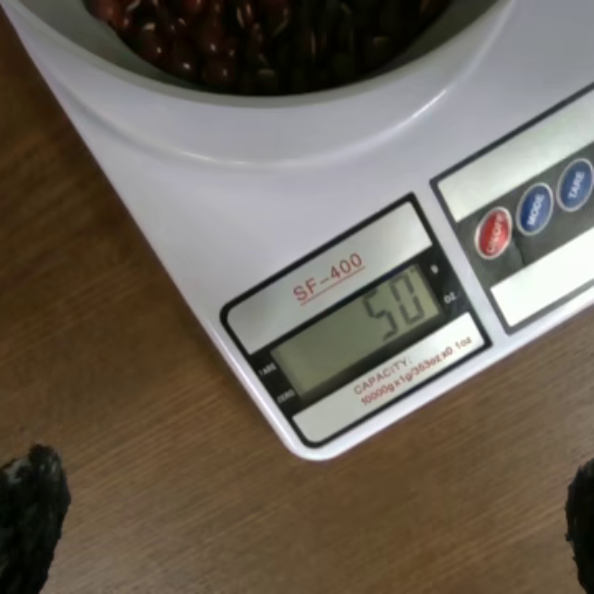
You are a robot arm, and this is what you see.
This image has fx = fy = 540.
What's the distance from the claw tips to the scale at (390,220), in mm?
Measured from the fingertips, the scale at (390,220) is 88 mm away.
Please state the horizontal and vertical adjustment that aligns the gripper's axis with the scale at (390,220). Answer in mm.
Aligning the claw with the scale at (390,220) in the end effector's frame takes 19 mm to the right and 23 mm up.
